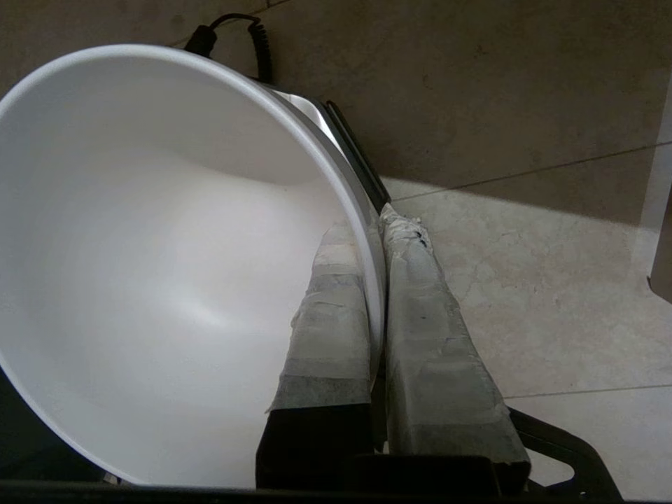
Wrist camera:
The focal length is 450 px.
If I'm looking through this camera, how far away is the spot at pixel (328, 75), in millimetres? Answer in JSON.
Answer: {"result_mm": 704}
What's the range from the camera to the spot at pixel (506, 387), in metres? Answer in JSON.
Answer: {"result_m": 0.712}
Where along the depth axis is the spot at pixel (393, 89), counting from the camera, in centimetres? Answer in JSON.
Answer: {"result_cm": 68.0}
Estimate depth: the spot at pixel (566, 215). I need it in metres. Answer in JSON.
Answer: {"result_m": 0.643}
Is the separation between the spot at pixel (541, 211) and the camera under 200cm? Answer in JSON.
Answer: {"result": true}
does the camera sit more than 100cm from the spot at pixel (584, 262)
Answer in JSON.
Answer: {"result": false}
